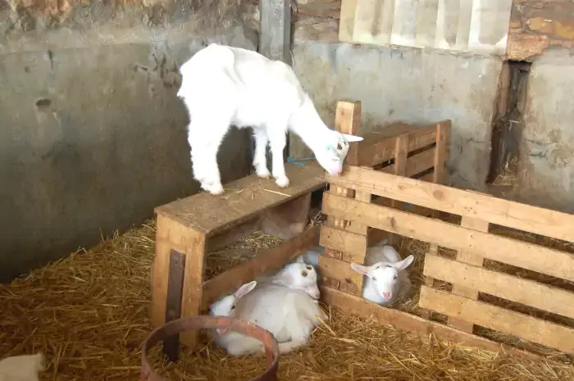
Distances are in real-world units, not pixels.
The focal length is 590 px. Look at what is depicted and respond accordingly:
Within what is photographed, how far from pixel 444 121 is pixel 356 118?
4.61ft

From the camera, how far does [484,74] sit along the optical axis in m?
5.05

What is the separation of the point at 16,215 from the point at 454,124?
3690mm

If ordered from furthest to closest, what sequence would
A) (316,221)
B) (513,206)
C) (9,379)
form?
(316,221) → (513,206) → (9,379)

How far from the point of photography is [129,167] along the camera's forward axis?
4.95 m

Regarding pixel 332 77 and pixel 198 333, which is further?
pixel 332 77

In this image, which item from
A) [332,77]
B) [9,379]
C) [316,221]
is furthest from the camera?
[332,77]

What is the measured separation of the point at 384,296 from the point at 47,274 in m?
2.44

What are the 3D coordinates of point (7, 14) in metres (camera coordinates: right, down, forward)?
(-1.84, -1.16, 3.89)

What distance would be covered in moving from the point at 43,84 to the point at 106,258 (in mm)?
1388

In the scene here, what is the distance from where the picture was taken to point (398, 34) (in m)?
5.37

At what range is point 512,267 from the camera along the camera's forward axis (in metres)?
4.67

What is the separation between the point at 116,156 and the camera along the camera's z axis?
4801 mm

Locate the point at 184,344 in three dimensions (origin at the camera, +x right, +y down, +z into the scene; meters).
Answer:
(-0.61, 0.92, 3.53)

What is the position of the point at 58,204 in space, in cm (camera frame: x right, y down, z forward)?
(-172, 11, 446)

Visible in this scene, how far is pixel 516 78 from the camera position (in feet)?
17.8

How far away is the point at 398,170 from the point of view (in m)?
4.59

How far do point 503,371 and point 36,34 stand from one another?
372 cm

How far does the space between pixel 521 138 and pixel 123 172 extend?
3492 millimetres

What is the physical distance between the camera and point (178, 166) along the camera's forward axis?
17.8 feet

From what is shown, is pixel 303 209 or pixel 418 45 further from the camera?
pixel 418 45

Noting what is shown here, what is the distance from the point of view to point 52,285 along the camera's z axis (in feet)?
13.7

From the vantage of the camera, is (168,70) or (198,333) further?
(168,70)
